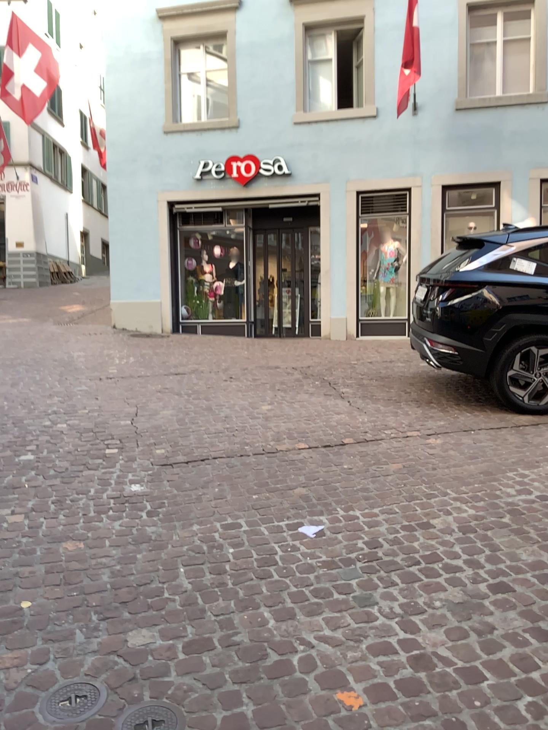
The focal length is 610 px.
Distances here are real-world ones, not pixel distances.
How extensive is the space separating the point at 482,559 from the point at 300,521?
92cm

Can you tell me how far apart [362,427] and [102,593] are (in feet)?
9.14

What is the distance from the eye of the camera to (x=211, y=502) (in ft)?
11.4

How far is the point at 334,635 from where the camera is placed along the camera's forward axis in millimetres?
2254

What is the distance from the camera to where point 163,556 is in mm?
2838

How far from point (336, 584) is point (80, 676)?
3.55 feet

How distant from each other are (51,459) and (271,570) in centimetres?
209

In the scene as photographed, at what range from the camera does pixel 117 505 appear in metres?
3.42

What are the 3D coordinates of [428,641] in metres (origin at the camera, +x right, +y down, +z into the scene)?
(0.56, 1.02, 2.22)

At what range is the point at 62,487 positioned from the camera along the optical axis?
12.0ft

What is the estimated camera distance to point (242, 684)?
1992mm

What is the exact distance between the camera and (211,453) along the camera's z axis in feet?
14.0

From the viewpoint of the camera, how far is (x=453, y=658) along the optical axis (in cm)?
212

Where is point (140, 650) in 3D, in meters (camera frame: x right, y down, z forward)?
(-0.48, 1.03, 2.17)

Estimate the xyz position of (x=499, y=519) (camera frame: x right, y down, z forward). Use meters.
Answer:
(1.18, 0.82, 3.19)

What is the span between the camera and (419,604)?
245 cm
